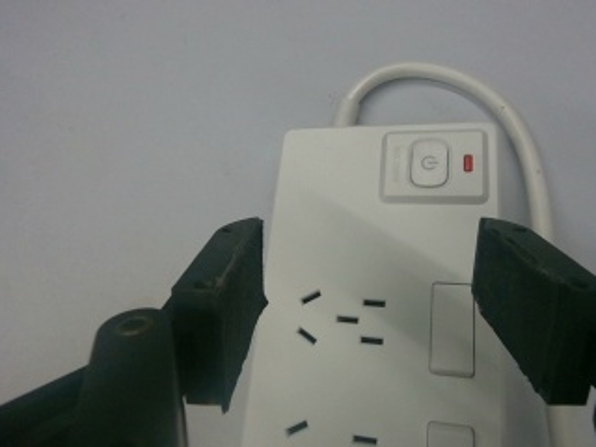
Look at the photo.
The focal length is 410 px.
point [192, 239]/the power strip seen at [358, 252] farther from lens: point [192, 239]
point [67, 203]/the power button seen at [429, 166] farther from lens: point [67, 203]
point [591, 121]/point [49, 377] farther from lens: point [49, 377]
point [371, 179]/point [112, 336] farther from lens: point [371, 179]
